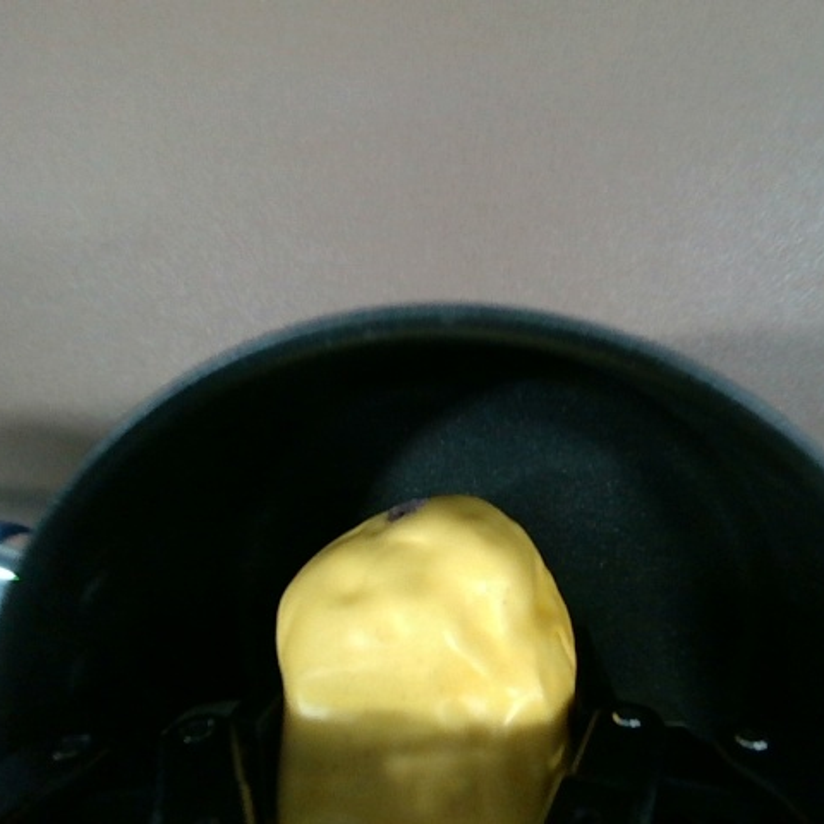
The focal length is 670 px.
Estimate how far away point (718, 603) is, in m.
0.18
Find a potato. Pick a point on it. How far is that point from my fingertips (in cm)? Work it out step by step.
Where the fingertips would meet: pixel (446, 656), depth ≈ 16.4 cm
Potato: pixel (426, 663), depth ≈ 11.5 cm
Forward = object depth - fingertip depth = 11.5 - 16.4 = -4.9 cm
Right of the fingertips ≈ 0.0 cm
Down from the fingertips ≈ -1.7 cm
Straight-line distance = √(forward² + right² + down²) = √((-4.9)² + 0.0² + (-1.7)²) = 5.2 cm
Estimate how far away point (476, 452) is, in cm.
18.6
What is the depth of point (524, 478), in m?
0.18
